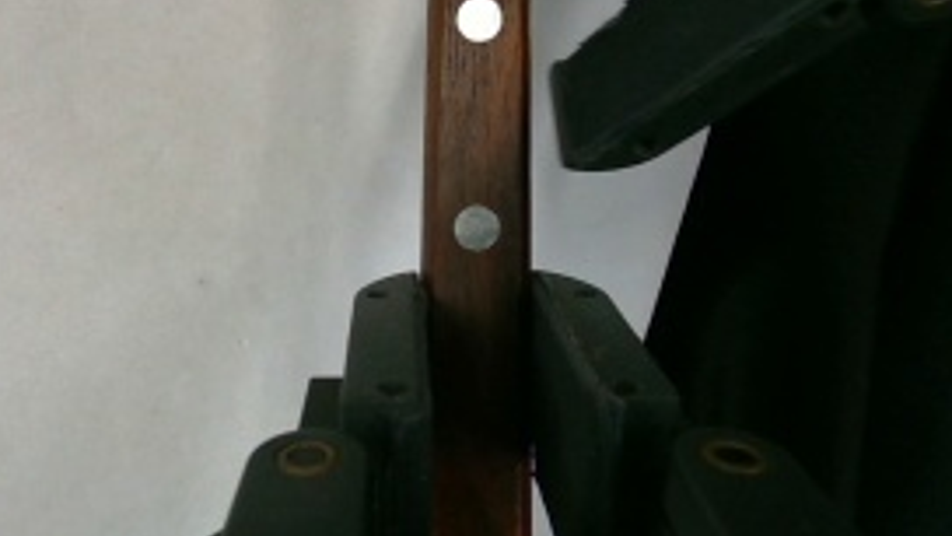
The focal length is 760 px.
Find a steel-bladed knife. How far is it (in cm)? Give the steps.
Location: (477, 299)
Endpoints: (421, 269), (526, 269)
Size in the image = 526 - 421 = 105 px
Physical size ≈ 1.2 cm
Depth = focal length * physical size / size in the image = 760 * 1.2 / 105 = 8.7 cm
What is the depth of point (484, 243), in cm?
8.7
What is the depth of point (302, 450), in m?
0.07
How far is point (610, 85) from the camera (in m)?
0.11
